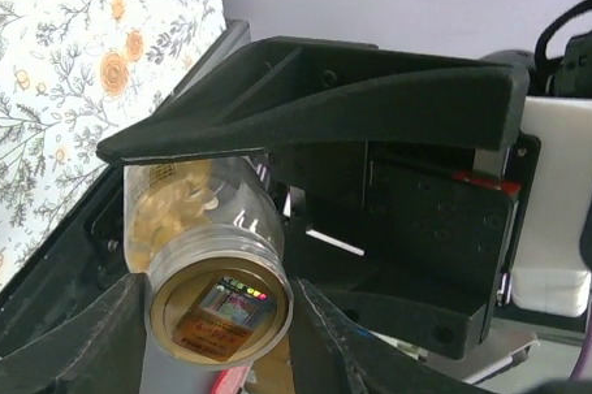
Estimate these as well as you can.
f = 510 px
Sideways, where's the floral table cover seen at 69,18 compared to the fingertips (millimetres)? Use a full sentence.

For the fingers to line up with the floral table cover seen at 69,18, the hand should shift 118 mm to the left.

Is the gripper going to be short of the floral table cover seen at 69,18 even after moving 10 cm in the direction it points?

Yes.

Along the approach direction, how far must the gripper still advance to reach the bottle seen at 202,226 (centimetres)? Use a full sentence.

Along where the gripper points, the separation between its tips and the bottle seen at 202,226 is 0.6 cm.

